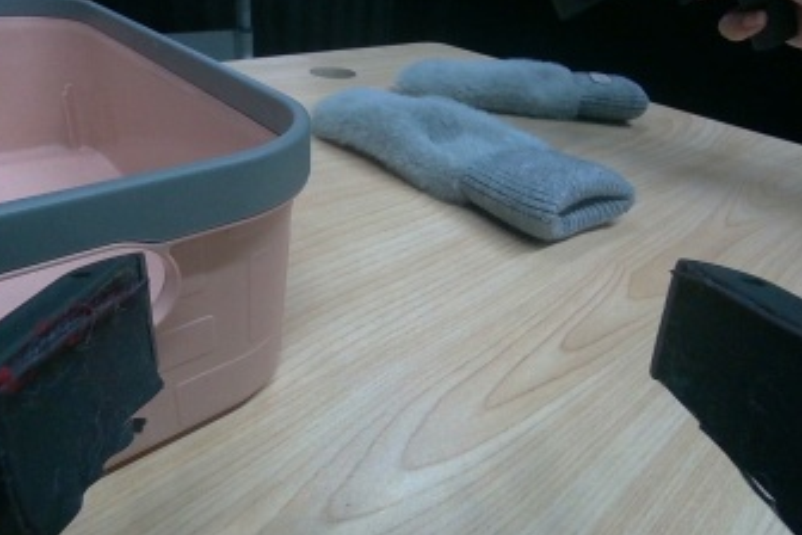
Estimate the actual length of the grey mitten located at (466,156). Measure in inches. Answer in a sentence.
In real life, the grey mitten located at (466,156) is about 8.0 inches long.
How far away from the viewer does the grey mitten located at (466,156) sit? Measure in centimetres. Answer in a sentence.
The grey mitten located at (466,156) lies at roughly 30.9 centimetres from the camera.
